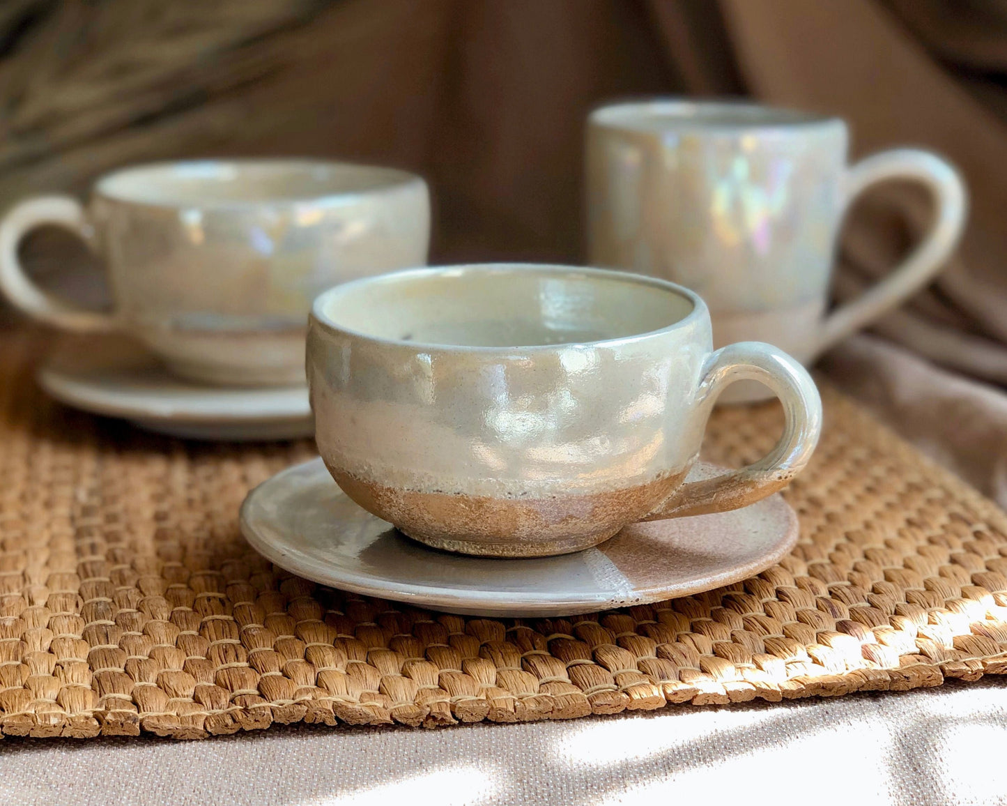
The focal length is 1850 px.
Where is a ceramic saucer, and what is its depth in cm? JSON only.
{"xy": [506, 584], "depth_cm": 46.5}
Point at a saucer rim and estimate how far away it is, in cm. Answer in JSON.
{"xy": [493, 599], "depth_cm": 45.2}
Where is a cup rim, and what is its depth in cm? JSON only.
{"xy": [509, 268], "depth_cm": 52.9}
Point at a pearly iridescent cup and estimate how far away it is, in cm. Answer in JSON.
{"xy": [750, 215], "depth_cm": 63.3}
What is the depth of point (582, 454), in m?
0.460
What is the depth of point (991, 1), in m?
0.696
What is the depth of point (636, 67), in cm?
81.2
